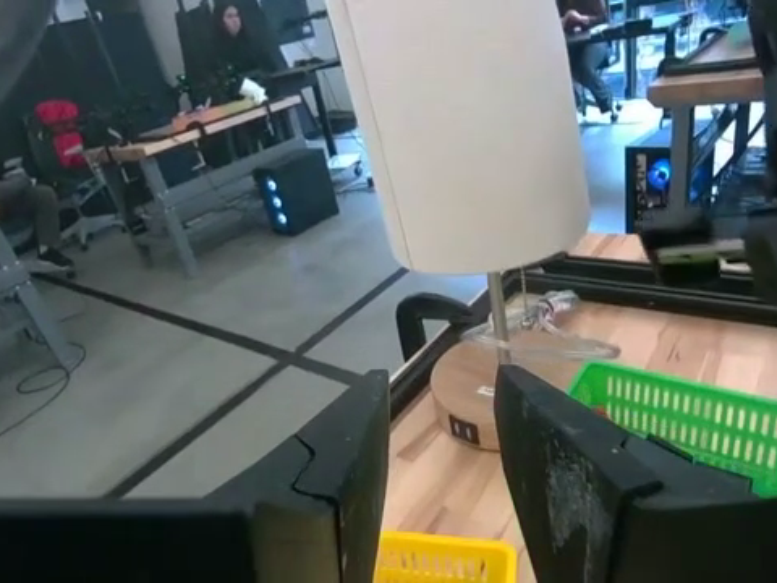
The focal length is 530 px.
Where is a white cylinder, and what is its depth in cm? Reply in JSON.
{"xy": [455, 63], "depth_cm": 30.5}
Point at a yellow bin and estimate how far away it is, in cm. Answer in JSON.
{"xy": [420, 557], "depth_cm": 31.5}
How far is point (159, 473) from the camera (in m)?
1.793
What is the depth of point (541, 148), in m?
0.333
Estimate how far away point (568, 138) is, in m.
0.344
